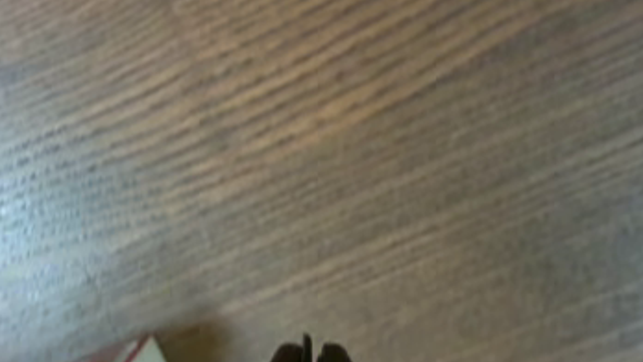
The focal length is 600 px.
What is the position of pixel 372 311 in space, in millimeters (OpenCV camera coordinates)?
(13, 32, 151)

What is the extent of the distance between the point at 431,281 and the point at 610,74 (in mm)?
65

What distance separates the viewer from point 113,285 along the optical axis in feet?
0.504

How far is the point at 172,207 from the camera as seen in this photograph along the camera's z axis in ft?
0.489

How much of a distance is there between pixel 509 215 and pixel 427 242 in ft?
0.067

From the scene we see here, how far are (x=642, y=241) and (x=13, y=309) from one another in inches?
6.25

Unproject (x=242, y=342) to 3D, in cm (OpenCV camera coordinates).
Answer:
(-2.0, 4.1, 15.5)

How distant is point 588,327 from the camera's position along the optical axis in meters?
0.150

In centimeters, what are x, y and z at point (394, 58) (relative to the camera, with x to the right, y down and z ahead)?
(1.7, -2.9, 14.0)

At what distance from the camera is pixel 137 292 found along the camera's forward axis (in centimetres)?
15.4

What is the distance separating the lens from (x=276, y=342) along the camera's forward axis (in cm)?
15.4

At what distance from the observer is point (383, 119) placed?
0.143 meters

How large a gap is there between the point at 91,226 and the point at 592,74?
0.416 feet

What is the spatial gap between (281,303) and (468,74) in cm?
7.2

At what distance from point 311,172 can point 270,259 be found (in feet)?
0.079

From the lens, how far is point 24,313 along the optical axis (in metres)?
0.156

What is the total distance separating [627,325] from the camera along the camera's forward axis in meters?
0.149

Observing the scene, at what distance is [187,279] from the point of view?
0.152m
